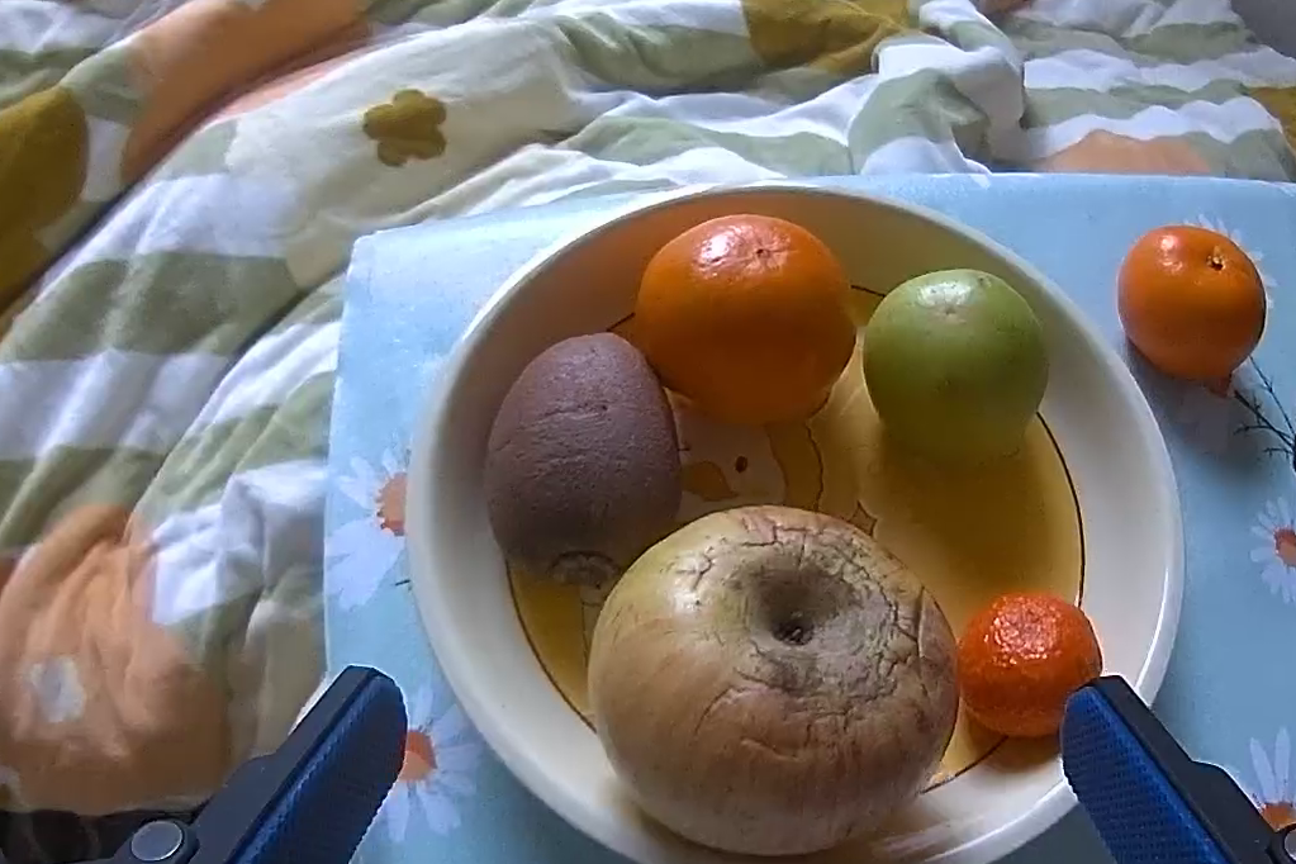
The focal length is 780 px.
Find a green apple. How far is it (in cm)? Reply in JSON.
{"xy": [957, 366], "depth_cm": 18.9}
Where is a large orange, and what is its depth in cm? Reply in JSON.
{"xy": [1188, 286], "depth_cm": 22.6}
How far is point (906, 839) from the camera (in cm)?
15.2
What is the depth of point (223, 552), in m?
0.372
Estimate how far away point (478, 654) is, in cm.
16.1
